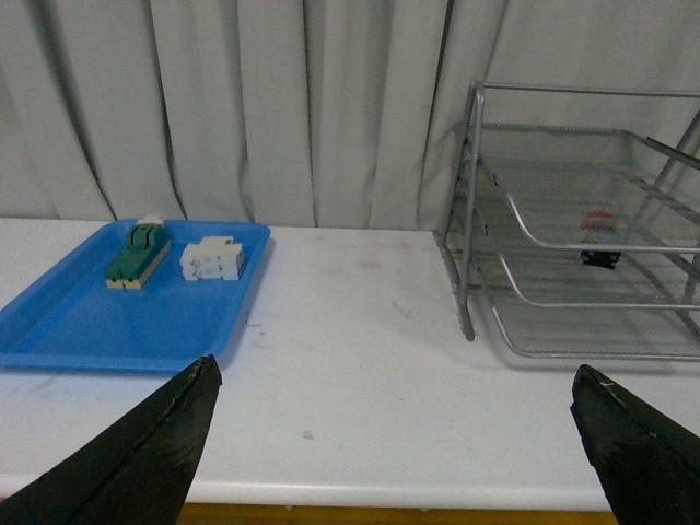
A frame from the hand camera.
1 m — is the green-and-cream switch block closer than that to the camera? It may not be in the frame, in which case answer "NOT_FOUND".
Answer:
Yes
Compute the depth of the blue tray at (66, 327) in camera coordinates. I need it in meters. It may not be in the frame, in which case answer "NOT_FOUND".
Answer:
0.510
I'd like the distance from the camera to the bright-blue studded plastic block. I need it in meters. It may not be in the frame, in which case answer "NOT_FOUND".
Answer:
NOT_FOUND
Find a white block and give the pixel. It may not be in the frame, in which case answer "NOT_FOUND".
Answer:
(213, 259)
